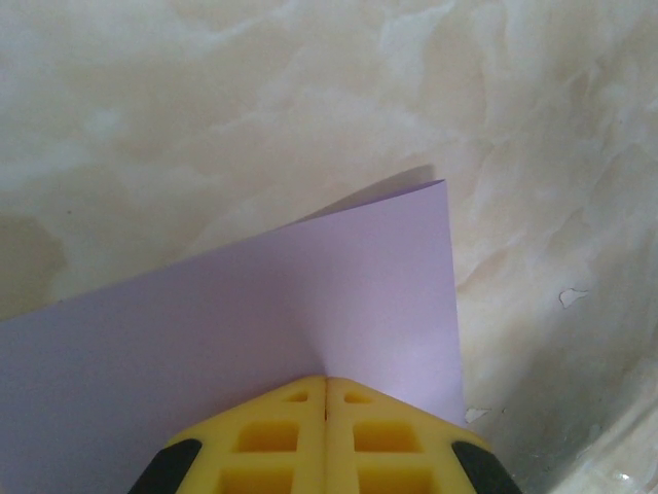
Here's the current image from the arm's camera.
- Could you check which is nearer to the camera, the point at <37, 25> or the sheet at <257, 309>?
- the point at <37, 25>
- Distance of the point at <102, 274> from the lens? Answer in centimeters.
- 6.7 centimetres
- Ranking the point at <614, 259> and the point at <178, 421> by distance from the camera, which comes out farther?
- the point at <614, 259>
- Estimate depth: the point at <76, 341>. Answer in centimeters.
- 6.7 centimetres
